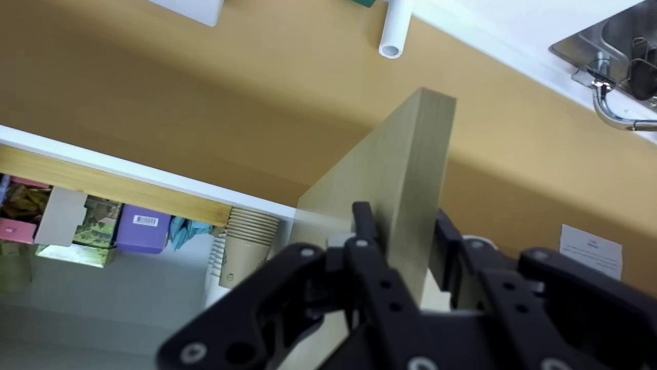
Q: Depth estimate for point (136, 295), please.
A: 69.5 cm.
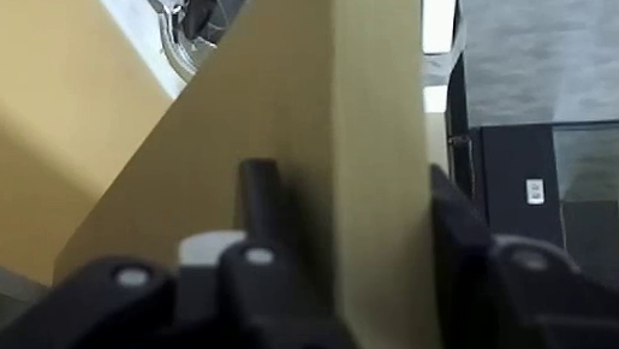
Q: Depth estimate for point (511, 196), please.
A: 553.3 cm.
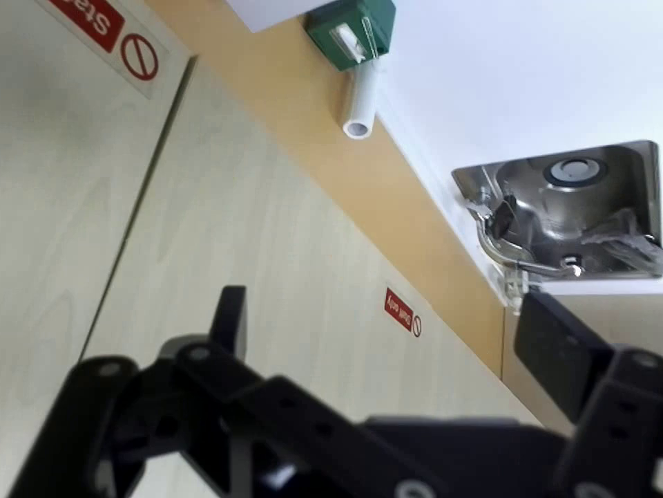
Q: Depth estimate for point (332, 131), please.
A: 107.5 cm.
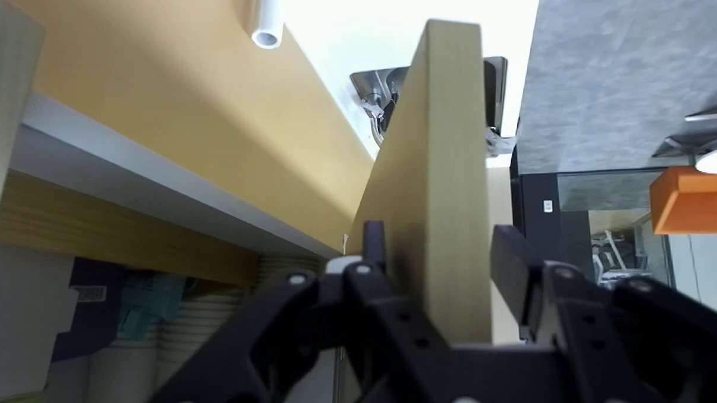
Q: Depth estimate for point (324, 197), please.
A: 133.8 cm.
